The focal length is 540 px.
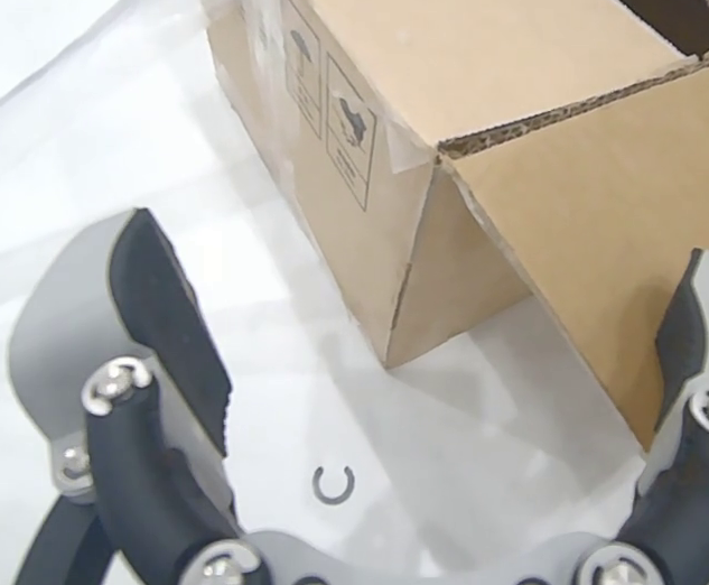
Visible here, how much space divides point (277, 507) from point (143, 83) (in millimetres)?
284

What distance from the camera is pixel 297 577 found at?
65 mm

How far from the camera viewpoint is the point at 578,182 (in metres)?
0.131

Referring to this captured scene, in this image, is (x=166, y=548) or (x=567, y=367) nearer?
(x=166, y=548)

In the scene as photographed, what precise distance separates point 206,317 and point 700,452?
0.250 meters

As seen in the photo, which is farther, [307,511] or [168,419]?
[307,511]

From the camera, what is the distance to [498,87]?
152 millimetres

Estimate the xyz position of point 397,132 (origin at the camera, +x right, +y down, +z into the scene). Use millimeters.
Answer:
(12, -45, 147)

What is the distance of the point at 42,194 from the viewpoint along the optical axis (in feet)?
1.052

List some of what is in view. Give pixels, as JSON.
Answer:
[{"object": "small C-shaped metal ring", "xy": [328, 483]}, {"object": "clear plastic sheet", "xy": [27, 141]}]

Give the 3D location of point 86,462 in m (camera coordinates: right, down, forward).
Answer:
(-0.039, 0.025, 0.086)

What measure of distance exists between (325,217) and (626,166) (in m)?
0.146

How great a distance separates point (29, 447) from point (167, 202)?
0.141 meters

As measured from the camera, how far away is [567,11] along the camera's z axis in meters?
0.177

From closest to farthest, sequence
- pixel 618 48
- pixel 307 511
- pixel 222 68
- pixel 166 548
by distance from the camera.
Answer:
pixel 166 548
pixel 618 48
pixel 307 511
pixel 222 68

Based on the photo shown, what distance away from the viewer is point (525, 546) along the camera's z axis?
244mm

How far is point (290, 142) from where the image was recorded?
0.252 m

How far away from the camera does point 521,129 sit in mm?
144
